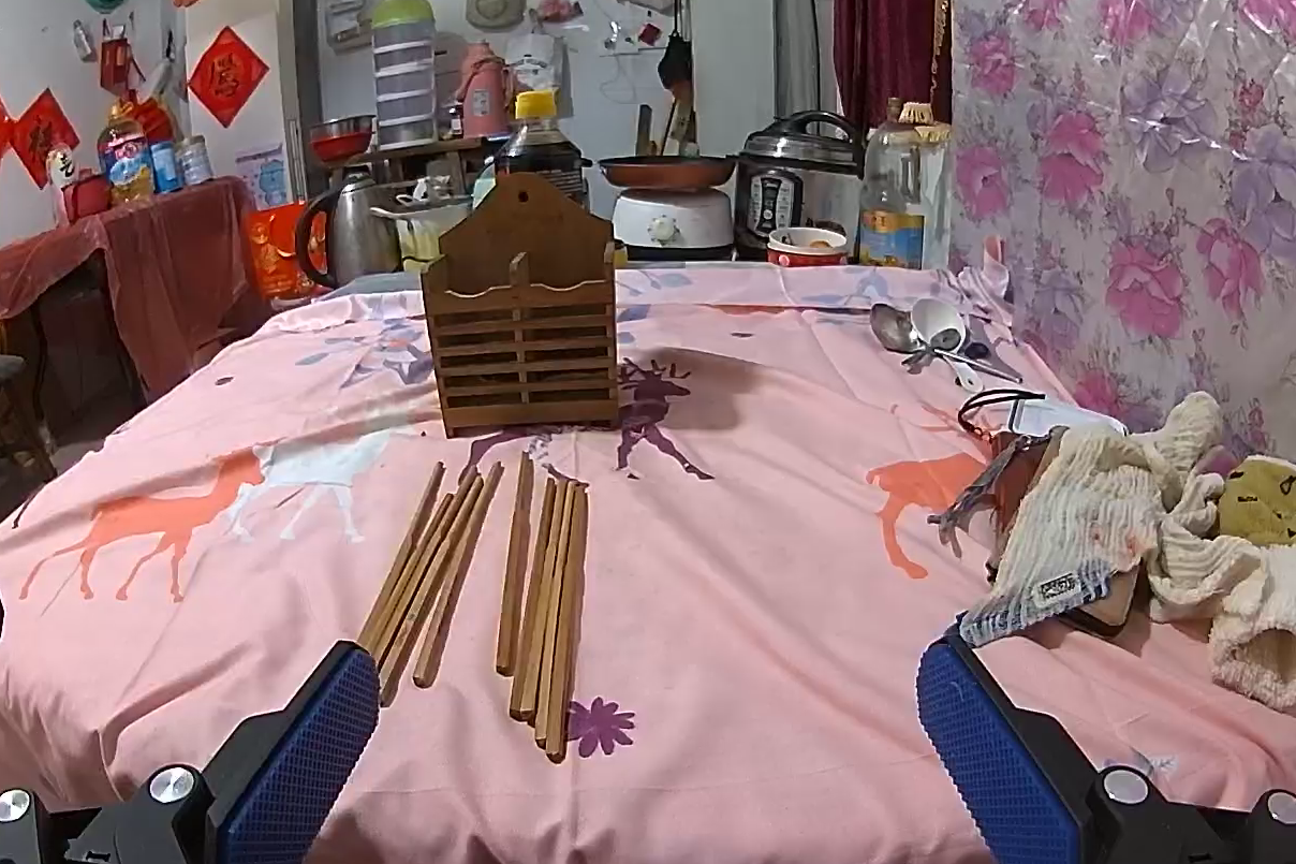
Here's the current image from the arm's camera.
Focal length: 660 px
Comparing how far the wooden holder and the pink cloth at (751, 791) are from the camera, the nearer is the pink cloth.
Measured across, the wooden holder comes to 0.143 meters.
